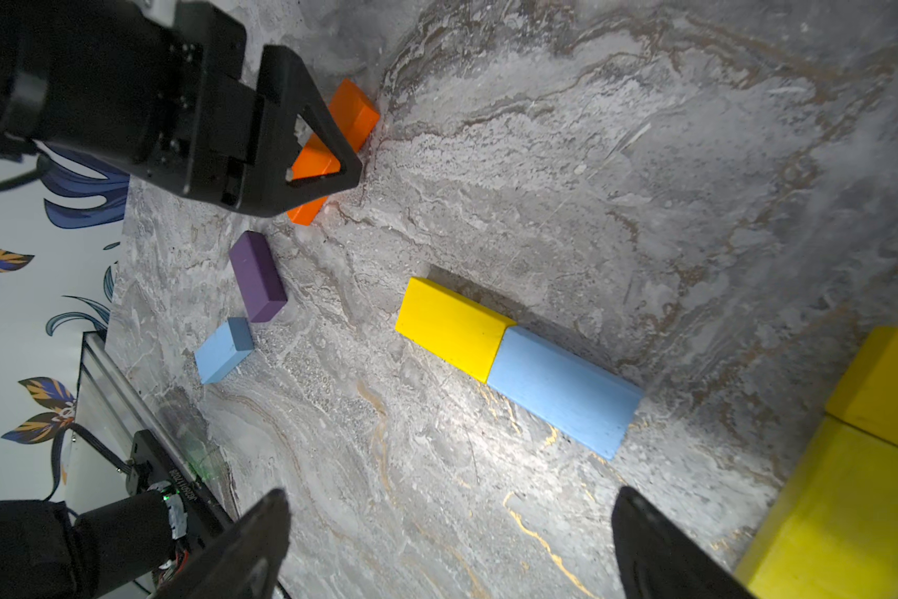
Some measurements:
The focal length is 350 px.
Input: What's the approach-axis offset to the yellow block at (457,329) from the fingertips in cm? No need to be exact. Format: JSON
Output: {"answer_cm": 9}
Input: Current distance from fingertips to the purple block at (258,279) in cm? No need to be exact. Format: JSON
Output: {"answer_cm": 23}
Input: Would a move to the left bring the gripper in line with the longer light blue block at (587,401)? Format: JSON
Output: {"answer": false}
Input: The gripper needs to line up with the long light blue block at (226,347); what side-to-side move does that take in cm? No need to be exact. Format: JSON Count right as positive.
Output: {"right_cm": -18}
